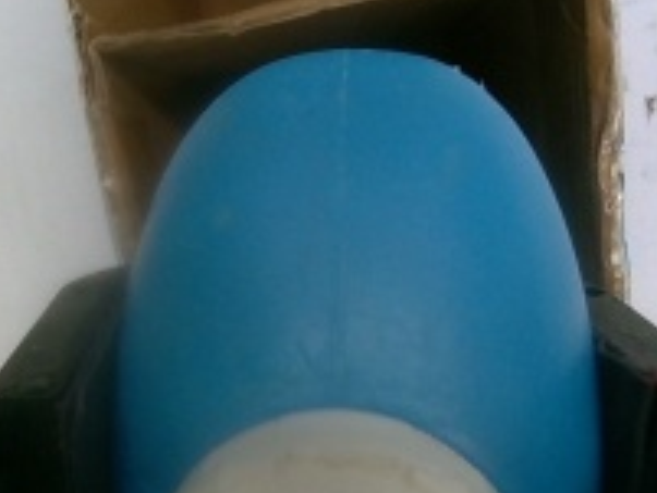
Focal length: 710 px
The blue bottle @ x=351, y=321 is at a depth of 0.07 meters.
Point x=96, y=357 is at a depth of 0.08 meters.
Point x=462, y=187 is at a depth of 0.08 meters.
